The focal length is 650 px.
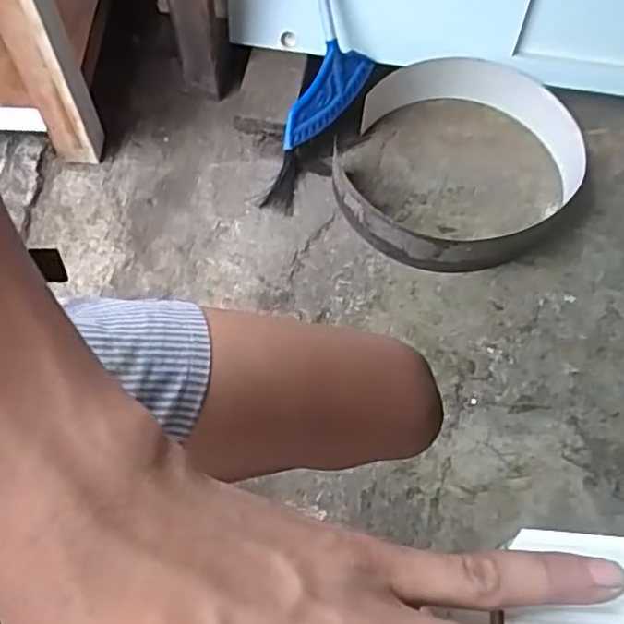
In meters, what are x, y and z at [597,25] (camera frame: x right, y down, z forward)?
(0.520, -0.522, 1.190)

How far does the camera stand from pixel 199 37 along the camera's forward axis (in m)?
1.192

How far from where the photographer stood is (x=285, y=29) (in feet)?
4.225

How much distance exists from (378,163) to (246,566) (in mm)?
1183

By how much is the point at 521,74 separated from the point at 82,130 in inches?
33.64

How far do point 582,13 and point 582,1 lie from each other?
2.4 cm

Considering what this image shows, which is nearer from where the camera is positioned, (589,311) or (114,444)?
(114,444)

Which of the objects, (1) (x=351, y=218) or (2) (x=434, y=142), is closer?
(1) (x=351, y=218)

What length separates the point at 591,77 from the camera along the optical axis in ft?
4.172

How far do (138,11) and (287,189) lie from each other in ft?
1.842

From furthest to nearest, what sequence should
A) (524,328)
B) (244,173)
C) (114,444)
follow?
(244,173), (524,328), (114,444)

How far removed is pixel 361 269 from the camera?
1193 millimetres

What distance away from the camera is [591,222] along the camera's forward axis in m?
1.202

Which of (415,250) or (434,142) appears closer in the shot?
(415,250)

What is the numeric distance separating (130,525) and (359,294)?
1.005m

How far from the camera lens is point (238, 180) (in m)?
1.269

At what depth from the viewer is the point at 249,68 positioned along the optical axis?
131.4 cm

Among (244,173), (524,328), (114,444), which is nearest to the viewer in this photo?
(114,444)

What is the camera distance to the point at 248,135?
1.313 metres

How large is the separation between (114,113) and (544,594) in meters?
1.439

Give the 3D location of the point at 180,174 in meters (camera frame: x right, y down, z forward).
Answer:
(-0.260, -0.272, 1.290)

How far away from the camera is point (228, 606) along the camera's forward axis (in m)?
0.165

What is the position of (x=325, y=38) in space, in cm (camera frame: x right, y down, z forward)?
(2.6, -52.4, 125.2)
